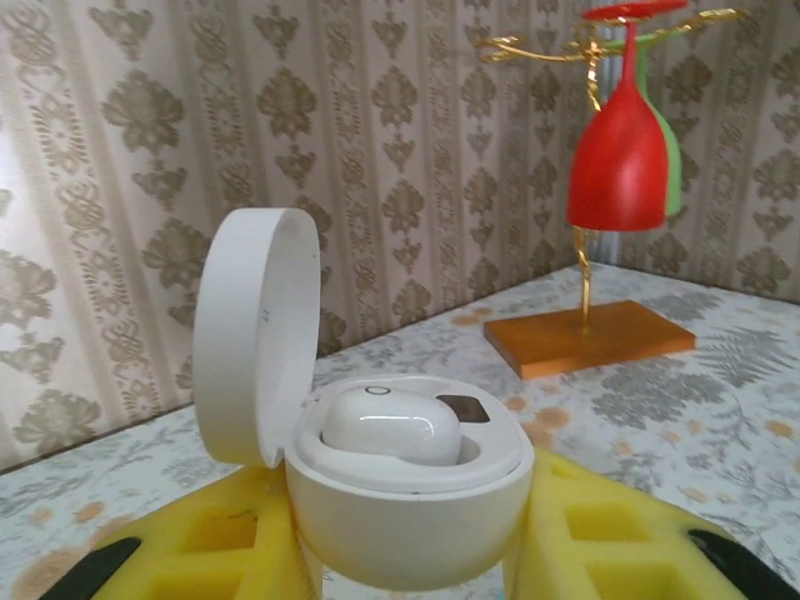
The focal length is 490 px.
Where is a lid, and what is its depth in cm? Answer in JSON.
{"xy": [256, 318], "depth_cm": 5.8}
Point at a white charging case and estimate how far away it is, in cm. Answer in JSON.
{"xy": [401, 525], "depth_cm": 6.0}
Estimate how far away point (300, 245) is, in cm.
9.1
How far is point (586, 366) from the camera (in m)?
0.529
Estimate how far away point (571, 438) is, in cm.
42.2
